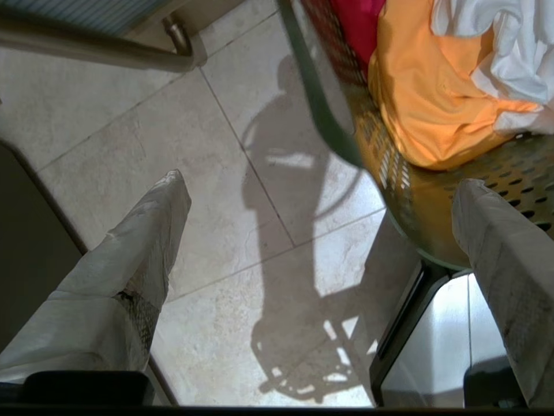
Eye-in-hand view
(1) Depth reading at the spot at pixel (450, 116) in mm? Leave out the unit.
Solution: 459
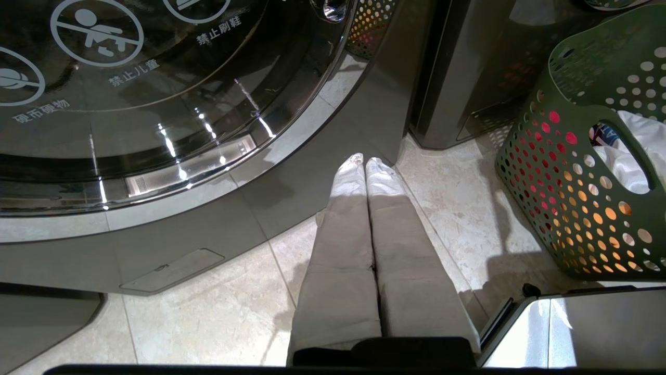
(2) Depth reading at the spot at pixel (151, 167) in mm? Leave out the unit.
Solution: 378
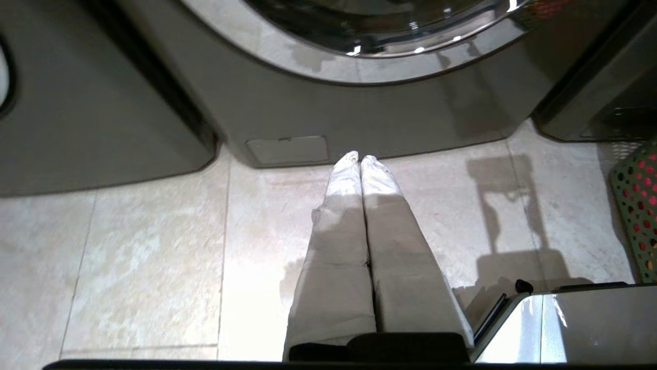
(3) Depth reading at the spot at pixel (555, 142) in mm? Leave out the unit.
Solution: 785
